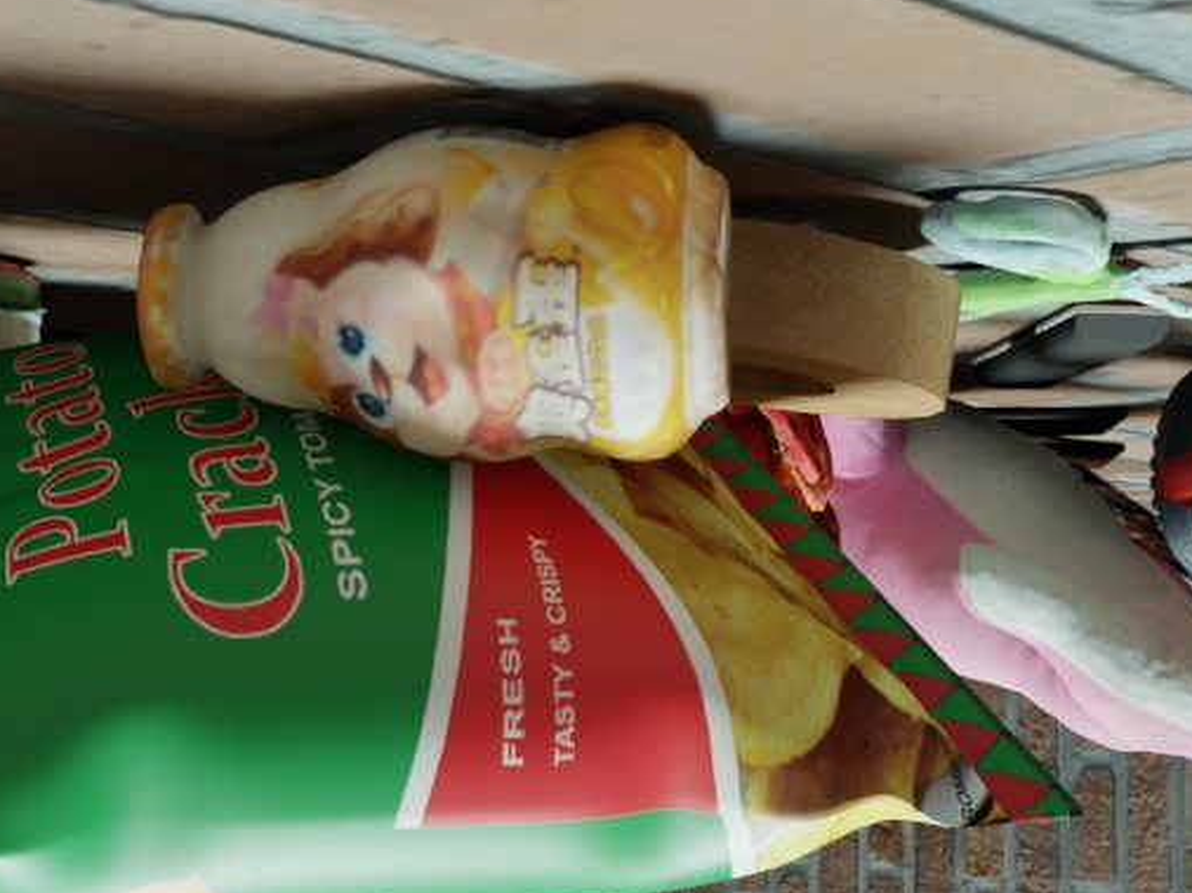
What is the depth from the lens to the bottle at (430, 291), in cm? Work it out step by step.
Edge pixels: (135, 291), (725, 291)
Real size across the view: about 11.0 cm
Size in pixels = 725 - 135 = 590 px
Focal length: about 2160 px
Distance from the camera = focal length * real size / size in pixels = 2160 * 11.0 / 590 = 40.3 cm
